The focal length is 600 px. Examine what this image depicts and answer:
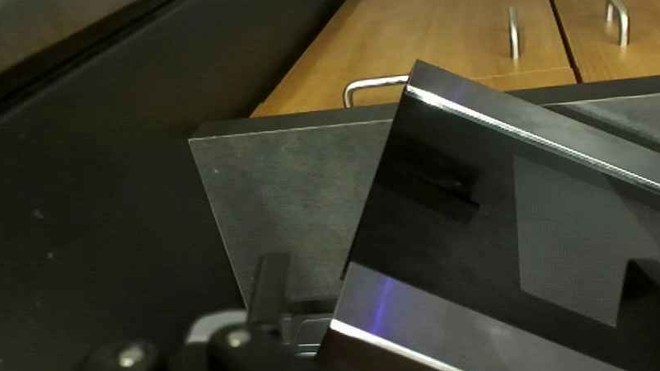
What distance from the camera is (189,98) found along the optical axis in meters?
0.599

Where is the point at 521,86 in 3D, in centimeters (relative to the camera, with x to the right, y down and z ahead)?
(19.9, -10.2, 62.6)

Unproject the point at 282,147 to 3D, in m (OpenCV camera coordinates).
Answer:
(-0.044, -0.035, 0.565)

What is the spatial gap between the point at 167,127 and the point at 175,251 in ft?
0.369

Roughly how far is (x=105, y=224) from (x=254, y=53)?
1.223ft

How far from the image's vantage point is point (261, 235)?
622 mm

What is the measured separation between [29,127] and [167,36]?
0.206m

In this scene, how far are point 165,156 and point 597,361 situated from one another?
0.410m

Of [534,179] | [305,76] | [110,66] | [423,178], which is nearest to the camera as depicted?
[423,178]

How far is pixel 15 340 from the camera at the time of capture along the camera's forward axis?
1.203 feet

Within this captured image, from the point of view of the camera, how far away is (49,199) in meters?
0.404

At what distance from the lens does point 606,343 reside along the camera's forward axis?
0.256 meters

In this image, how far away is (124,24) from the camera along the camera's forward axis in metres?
0.519

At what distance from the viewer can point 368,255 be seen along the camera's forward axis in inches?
10.05

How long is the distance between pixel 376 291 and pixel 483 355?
0.156 ft

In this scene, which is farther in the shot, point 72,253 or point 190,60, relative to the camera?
point 190,60

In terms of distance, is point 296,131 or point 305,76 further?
point 305,76

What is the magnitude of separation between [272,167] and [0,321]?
0.277 metres

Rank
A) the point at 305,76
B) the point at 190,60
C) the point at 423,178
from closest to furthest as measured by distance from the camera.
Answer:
the point at 423,178 < the point at 190,60 < the point at 305,76

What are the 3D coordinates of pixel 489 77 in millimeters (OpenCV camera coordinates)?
(176, -118, 669)

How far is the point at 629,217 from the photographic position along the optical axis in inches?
14.42

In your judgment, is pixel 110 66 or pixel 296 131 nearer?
pixel 110 66

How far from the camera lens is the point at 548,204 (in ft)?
1.147
